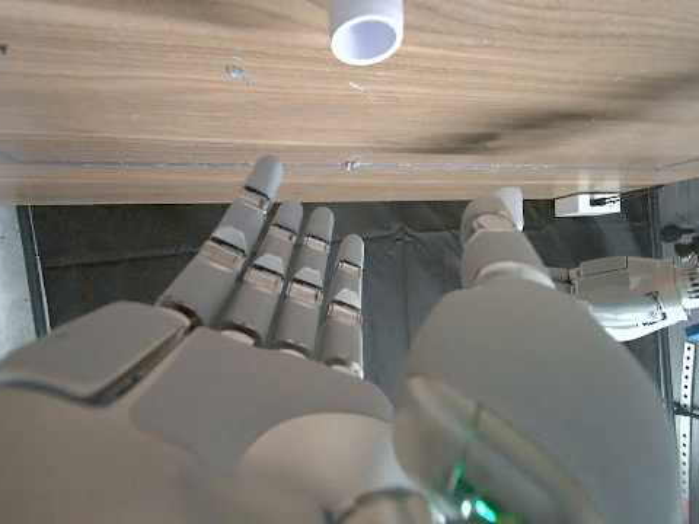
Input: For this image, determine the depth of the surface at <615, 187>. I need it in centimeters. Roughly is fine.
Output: 81 cm.
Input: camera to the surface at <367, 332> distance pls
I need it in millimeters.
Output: 763 mm.
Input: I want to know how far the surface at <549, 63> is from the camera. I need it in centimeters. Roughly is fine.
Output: 26 cm.
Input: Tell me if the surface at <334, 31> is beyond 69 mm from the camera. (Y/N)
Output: Y.
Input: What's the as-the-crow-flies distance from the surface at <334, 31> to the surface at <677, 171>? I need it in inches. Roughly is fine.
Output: 34 in.
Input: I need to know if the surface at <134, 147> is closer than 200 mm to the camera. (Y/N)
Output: N.
